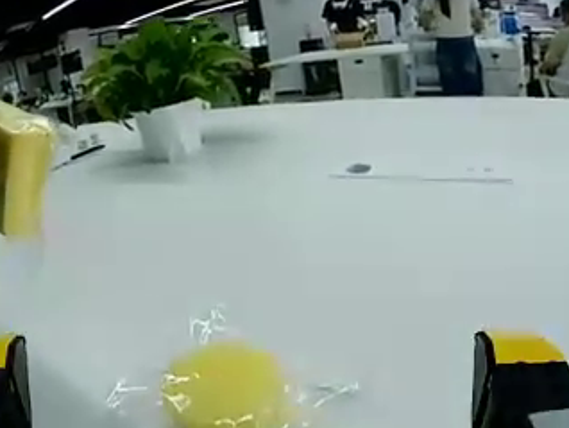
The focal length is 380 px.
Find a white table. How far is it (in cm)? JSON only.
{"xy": [535, 255], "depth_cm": 30.2}
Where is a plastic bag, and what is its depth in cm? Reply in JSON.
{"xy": [9, 167], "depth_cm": 21.7}
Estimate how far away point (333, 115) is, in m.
1.039
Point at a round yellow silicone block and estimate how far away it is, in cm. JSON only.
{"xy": [229, 402], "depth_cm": 19.7}
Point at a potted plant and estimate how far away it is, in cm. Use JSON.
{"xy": [156, 77], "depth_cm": 76.3}
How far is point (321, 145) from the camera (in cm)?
78.2
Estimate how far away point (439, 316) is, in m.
0.274
